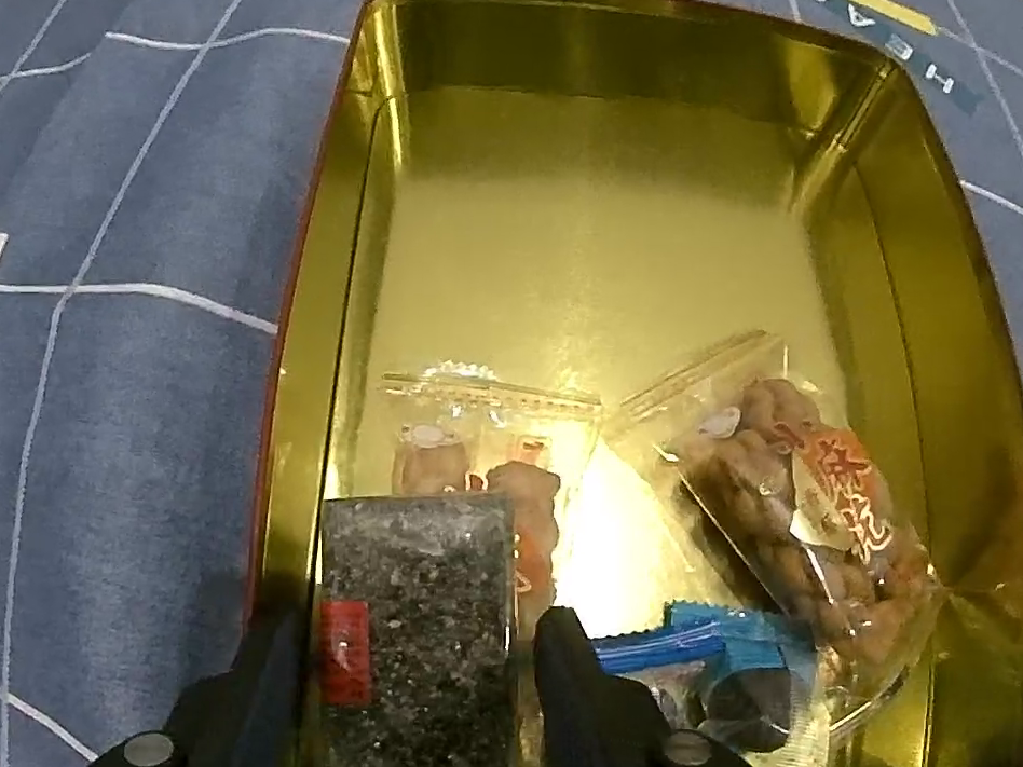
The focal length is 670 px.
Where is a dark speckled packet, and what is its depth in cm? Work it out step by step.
Location: (420, 648)
Edges: (318, 652), (514, 649)
Apparent span = √((514 − 318)² + (652 − 649)²) = 196 px
Actual span ≈ 3.5 cm
Depth = focal length × actual span ÷ apparent span = 670 × 3.5 ÷ 196 = 12.0 cm
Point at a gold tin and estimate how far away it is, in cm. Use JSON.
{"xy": [959, 282], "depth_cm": 13.5}
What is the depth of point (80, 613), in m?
0.16
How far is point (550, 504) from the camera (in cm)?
15.1
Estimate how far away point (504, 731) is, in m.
0.11
